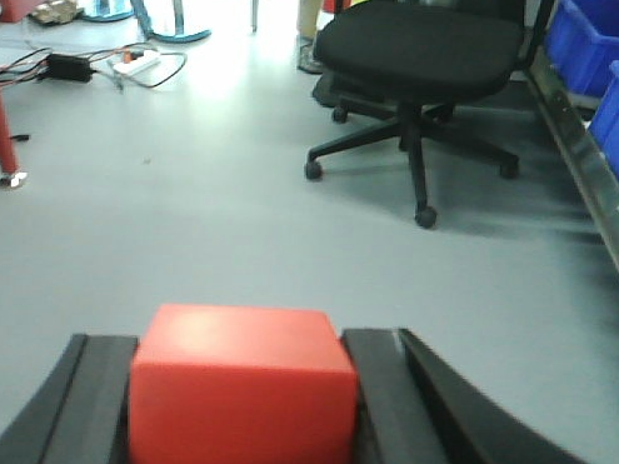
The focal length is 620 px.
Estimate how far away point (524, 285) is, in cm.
150.4
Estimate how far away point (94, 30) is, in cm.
284.7
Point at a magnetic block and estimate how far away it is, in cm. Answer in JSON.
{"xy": [245, 393], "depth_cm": 8.8}
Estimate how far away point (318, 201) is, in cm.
178.8
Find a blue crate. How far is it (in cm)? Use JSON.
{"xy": [589, 36], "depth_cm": 150.2}
